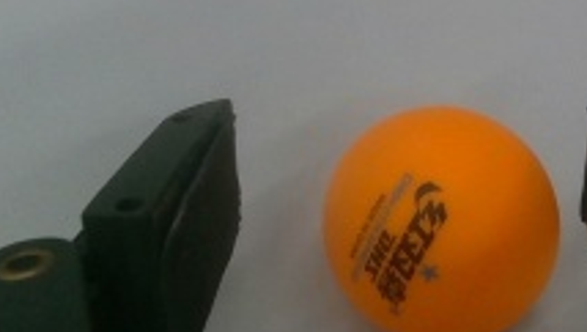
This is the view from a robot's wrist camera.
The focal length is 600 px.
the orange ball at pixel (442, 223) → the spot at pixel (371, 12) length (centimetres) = 8.1
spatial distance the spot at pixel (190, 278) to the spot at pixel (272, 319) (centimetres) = 4.2
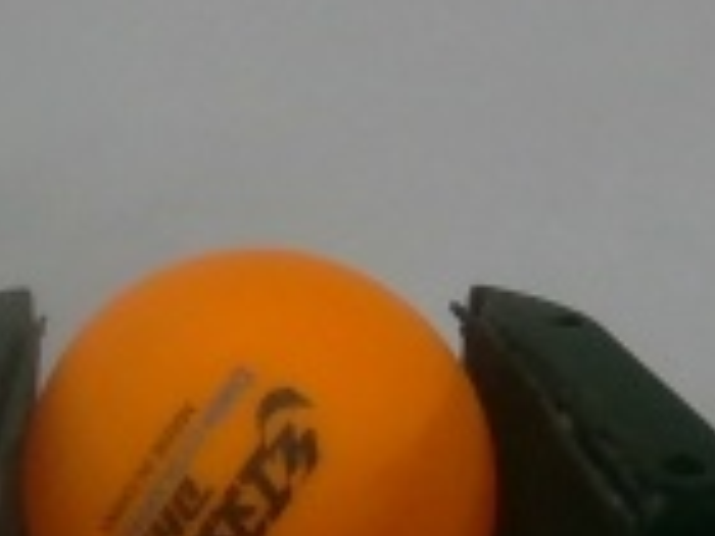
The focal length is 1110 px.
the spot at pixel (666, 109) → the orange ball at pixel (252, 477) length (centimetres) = 16.7
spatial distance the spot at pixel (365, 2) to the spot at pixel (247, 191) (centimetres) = 5.0
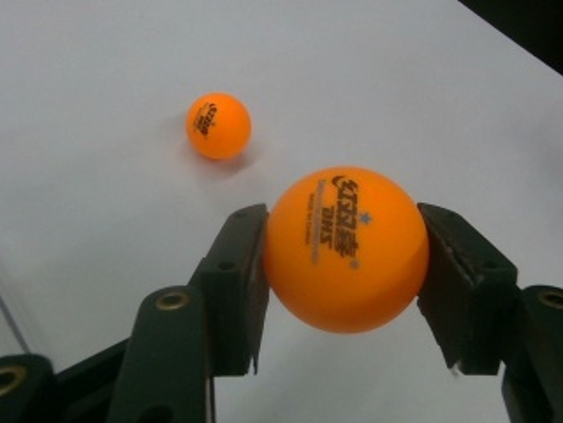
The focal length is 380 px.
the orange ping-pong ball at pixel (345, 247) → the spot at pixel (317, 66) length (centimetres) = 30.0
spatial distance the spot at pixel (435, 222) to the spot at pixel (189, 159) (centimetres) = 19.5
